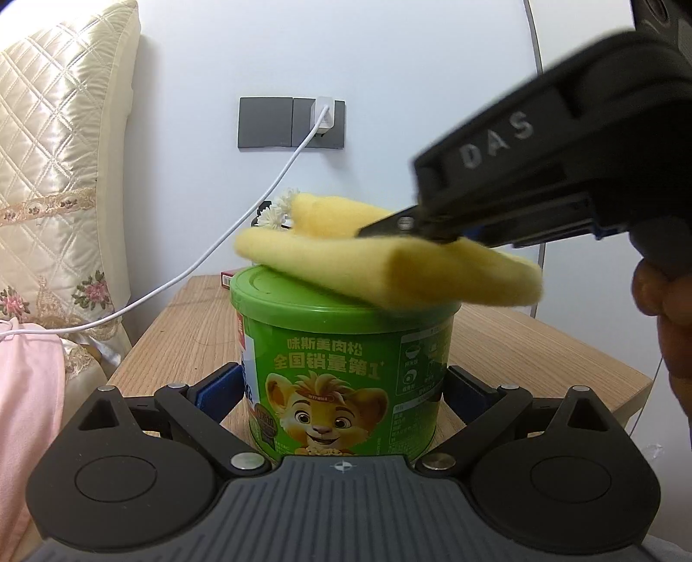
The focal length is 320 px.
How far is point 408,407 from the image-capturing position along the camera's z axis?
106 mm

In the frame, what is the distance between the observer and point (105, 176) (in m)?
0.331

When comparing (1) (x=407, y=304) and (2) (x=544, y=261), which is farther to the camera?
(2) (x=544, y=261)

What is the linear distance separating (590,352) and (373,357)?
0.253 meters

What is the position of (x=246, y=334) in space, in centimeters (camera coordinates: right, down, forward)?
(-3.3, 1.5, 10.6)

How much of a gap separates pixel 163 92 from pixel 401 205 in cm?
45.3

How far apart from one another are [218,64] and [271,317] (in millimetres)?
514

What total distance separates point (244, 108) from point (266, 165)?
10.2 cm

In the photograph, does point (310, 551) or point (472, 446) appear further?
point (472, 446)

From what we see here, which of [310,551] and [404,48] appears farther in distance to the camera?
[404,48]

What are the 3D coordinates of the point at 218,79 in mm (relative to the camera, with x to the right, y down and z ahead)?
(-200, -334, 410)

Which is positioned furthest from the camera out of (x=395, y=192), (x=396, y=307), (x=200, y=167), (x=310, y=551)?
(x=395, y=192)

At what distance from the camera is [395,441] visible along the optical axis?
10.7 cm

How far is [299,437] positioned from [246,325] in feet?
0.143

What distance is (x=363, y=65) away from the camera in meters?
0.457

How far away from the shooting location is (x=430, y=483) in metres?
0.052

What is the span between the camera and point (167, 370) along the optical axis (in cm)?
19.9

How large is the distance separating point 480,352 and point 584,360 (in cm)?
9.9

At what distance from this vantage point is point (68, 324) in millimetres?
321

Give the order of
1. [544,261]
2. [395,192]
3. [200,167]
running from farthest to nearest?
[544,261] → [395,192] → [200,167]

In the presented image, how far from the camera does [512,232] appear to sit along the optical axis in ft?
0.401

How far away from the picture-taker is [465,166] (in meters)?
0.071

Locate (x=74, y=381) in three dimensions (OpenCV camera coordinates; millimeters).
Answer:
(-284, 98, 242)
